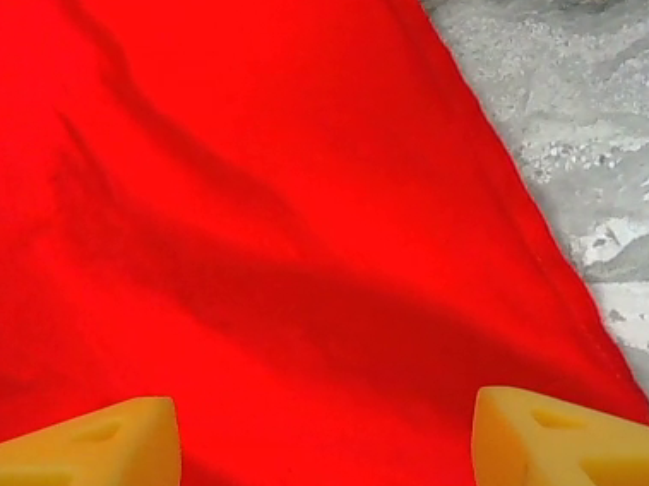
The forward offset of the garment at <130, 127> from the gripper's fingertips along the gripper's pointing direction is 14.0 centimeters.
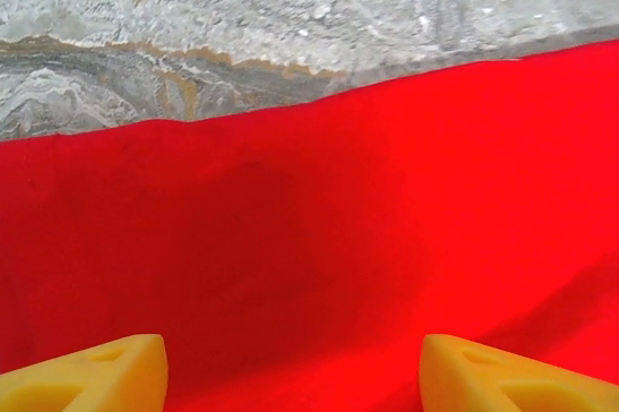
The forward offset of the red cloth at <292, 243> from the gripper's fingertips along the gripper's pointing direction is 4.2 centimeters.
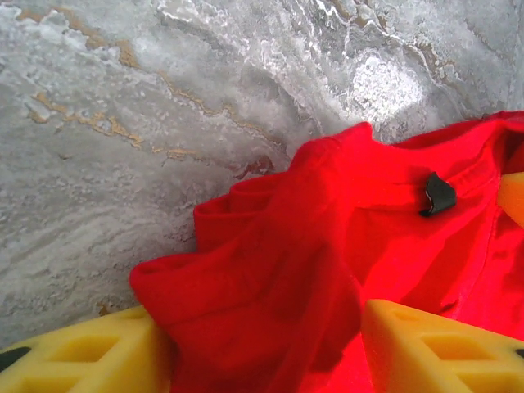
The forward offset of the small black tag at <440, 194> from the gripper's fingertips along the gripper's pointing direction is 4.2 centimeters.
